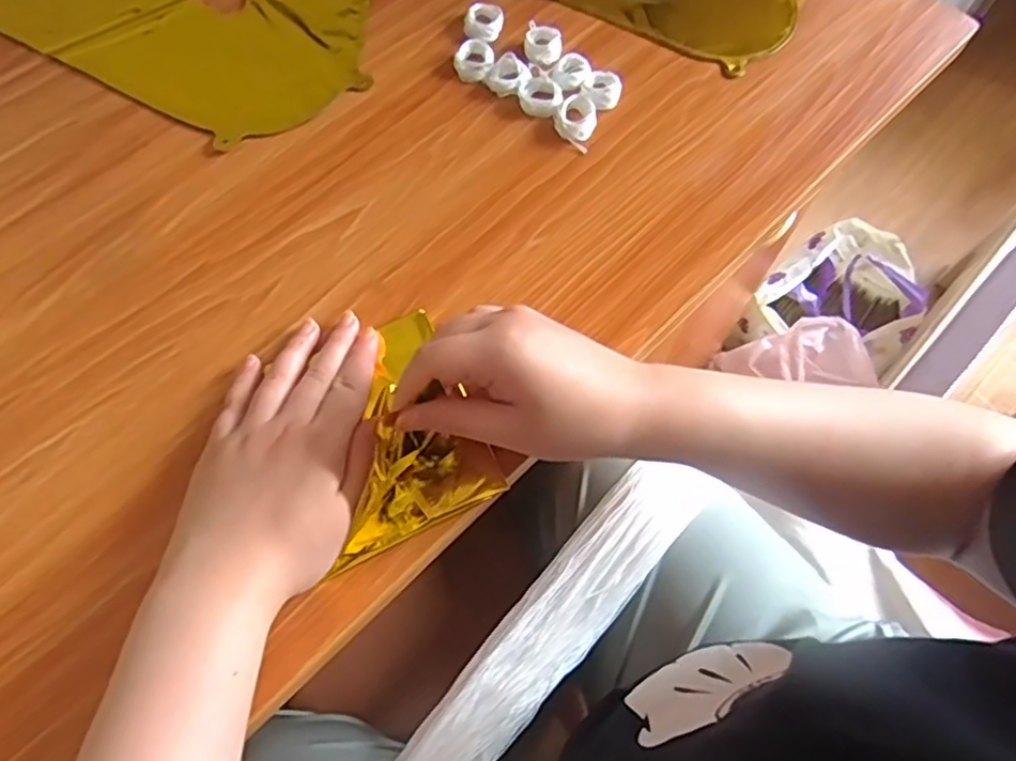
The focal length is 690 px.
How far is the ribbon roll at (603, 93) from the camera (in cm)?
49.2
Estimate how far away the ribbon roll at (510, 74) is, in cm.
49.3
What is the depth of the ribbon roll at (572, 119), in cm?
48.0
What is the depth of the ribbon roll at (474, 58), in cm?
50.1
